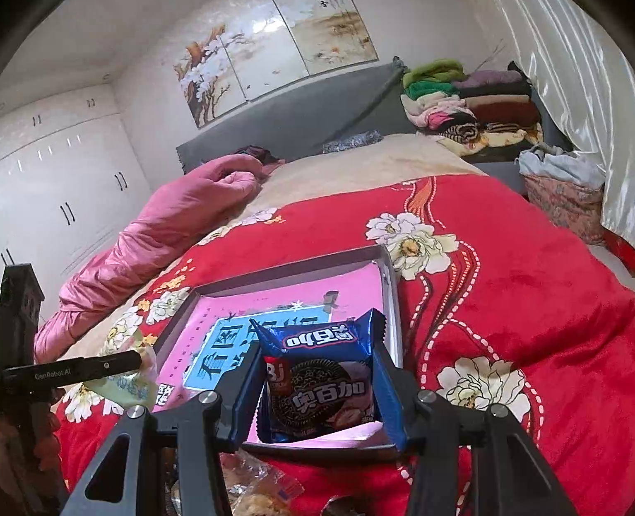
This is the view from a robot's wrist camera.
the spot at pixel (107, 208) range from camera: 75.3 inches
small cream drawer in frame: no
